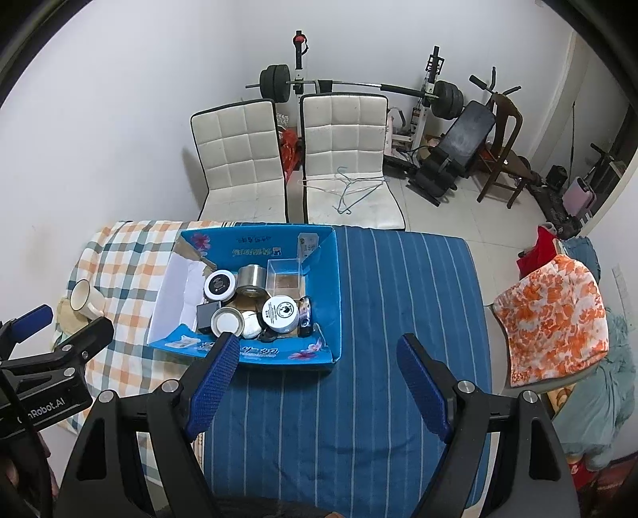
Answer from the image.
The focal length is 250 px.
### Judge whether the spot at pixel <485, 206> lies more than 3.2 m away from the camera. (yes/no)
no

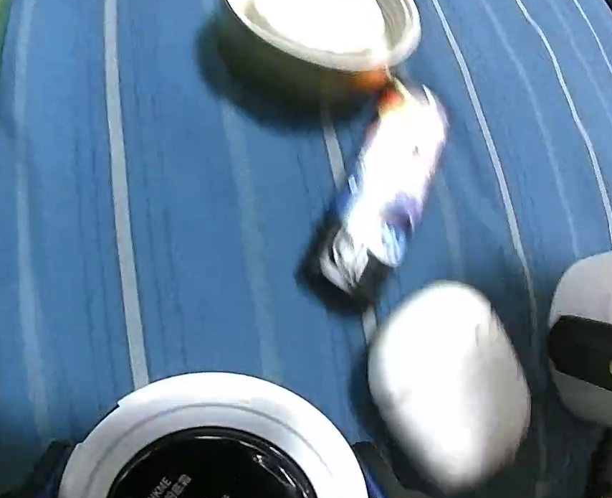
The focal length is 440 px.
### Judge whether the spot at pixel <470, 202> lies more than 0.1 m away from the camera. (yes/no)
yes

